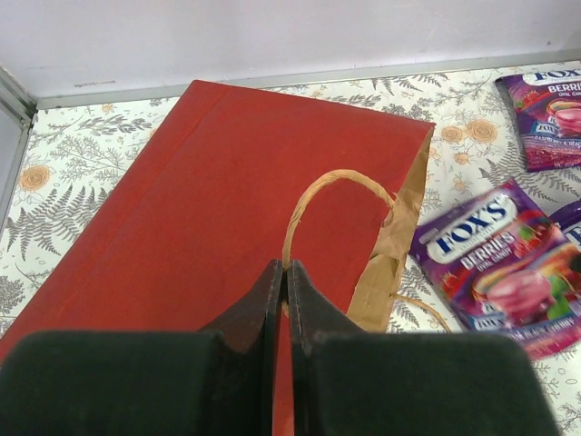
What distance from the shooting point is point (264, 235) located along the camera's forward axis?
0.710 ft

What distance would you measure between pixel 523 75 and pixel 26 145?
706mm

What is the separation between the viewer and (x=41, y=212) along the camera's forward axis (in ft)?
1.48

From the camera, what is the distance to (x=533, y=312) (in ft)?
1.04

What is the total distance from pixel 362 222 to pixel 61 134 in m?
0.50

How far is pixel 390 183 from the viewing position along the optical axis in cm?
22.0

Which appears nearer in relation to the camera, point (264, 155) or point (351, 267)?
point (351, 267)

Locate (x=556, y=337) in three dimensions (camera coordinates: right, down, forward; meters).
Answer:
(0.235, 0.101, 0.310)

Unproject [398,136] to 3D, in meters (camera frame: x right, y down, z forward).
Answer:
(0.071, -0.058, 0.236)

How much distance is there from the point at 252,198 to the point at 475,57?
1.670ft

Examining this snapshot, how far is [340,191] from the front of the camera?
215 mm

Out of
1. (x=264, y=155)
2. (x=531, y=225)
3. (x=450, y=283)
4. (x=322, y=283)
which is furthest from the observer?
(x=450, y=283)

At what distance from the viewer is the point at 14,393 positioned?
0.101 ft

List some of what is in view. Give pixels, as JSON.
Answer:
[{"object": "cord handle", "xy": [339, 177]}]

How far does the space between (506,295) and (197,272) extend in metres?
0.29

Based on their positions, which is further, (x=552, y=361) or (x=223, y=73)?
(x=223, y=73)

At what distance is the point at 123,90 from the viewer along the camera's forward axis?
545 mm

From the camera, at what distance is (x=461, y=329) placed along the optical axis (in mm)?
370
